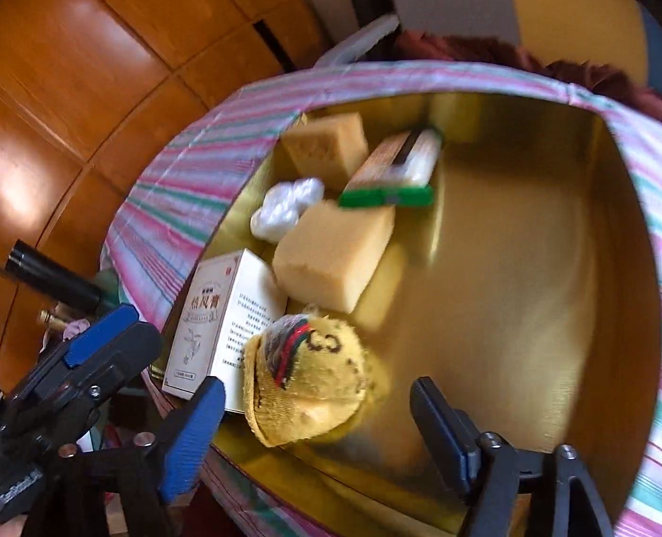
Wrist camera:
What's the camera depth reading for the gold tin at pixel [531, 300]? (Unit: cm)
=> About 13.3 centimeters.
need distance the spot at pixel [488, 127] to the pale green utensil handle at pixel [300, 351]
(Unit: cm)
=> Can't see any pale green utensil handle.
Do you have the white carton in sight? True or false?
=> True.
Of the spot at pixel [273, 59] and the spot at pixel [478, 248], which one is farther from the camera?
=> The spot at pixel [273, 59].
